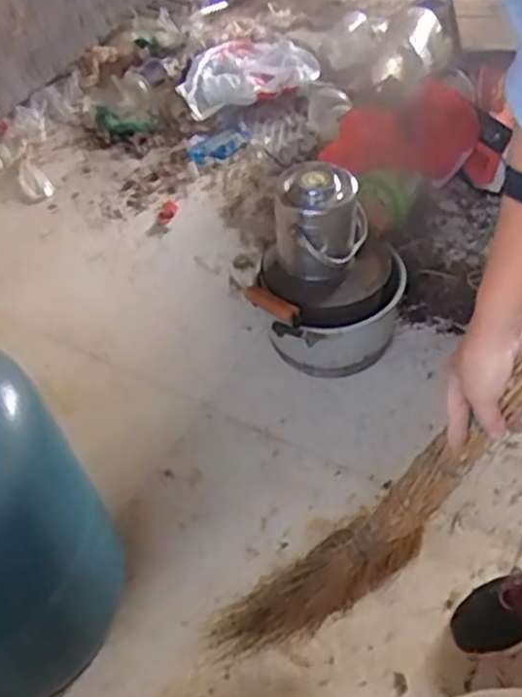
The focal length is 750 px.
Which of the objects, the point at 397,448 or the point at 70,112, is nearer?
the point at 397,448

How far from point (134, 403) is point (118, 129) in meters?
0.831

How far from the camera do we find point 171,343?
1553mm

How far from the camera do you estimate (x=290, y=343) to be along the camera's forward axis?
123.7 cm

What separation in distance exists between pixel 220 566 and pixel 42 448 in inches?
15.96

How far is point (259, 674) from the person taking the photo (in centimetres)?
103.6

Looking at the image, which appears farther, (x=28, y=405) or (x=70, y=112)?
(x=70, y=112)

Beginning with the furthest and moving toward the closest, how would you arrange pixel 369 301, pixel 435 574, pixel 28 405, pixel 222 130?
pixel 222 130 → pixel 369 301 → pixel 435 574 → pixel 28 405

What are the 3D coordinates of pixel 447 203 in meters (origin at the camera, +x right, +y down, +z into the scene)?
(0.398, -0.310, 1.553)

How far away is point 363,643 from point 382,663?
0.120 feet

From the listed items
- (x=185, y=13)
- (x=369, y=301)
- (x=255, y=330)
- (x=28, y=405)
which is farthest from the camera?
(x=185, y=13)

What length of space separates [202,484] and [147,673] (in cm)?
28.7

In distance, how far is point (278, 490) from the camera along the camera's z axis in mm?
1222

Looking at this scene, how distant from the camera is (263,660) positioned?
1.042 metres

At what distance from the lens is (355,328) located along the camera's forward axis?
1.223 metres

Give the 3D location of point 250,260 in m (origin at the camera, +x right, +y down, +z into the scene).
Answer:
(-0.020, -0.182, 1.536)

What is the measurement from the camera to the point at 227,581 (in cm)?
113.6

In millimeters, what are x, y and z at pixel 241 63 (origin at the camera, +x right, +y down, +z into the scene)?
(-49, -724, 1874)

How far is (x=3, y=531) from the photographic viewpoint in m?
0.787

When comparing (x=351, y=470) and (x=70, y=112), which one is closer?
(x=351, y=470)

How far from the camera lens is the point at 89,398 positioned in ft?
4.357

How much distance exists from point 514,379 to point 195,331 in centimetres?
108.5

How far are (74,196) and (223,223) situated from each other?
34.4cm
